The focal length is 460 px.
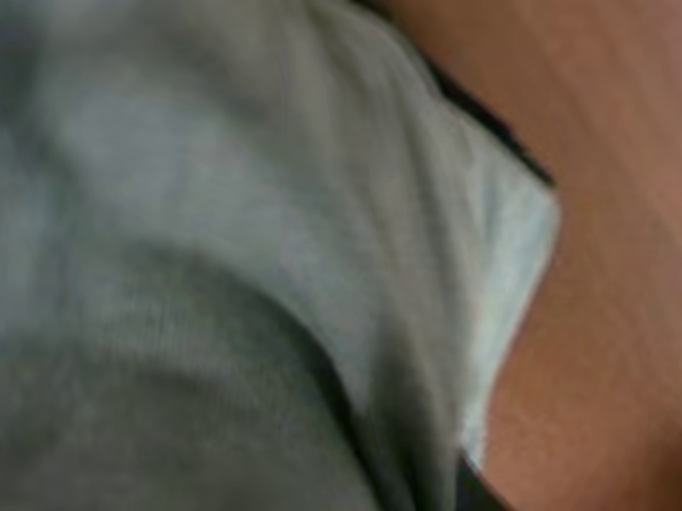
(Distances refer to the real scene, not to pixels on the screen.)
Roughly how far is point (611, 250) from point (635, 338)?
7.3 centimetres

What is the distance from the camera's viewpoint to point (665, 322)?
0.335 meters

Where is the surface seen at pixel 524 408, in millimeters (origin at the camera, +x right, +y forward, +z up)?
(117, 286, -98)

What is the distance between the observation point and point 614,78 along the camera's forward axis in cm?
29.6

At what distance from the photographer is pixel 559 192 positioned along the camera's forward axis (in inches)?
11.19

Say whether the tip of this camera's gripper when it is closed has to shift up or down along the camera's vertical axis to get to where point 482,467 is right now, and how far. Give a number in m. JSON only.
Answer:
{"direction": "down", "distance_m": 0.096}

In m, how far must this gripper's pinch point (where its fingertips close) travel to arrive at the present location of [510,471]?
0.240

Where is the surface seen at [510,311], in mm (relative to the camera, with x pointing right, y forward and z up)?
(102, 270, -34)

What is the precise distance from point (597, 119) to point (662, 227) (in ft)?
0.342

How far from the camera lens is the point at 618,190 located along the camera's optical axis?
30.5 cm

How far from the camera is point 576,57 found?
28.2 centimetres

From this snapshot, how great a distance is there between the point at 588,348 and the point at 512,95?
6.98 inches

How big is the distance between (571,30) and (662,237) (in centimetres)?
16.7

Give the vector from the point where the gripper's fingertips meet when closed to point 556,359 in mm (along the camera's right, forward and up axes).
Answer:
(136, 199, -35)

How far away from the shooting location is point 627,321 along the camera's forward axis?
1.045 ft

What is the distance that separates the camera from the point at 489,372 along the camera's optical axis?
10.40 inches

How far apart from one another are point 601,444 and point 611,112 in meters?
0.234

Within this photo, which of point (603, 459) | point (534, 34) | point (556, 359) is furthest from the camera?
point (603, 459)

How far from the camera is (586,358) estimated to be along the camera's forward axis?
30.4cm

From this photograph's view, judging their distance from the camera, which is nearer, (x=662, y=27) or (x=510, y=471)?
(x=510, y=471)

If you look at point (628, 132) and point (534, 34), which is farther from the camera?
point (628, 132)

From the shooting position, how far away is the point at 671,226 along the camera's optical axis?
330 millimetres

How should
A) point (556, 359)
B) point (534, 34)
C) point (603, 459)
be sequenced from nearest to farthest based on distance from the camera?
point (534, 34) < point (556, 359) < point (603, 459)

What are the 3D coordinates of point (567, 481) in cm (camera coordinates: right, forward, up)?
(15.6, 30.6, -15.7)

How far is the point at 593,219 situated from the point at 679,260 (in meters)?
0.104

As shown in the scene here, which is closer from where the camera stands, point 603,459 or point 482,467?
point 482,467
